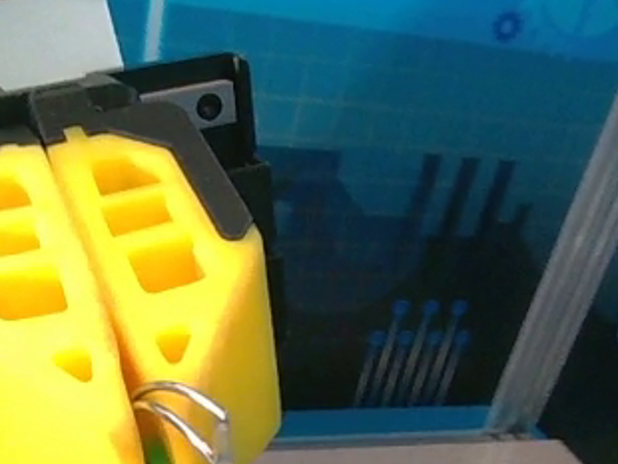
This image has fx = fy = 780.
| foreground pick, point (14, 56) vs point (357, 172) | point (14, 56) |
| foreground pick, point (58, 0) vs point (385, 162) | point (58, 0) |
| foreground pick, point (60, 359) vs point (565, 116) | point (60, 359) |
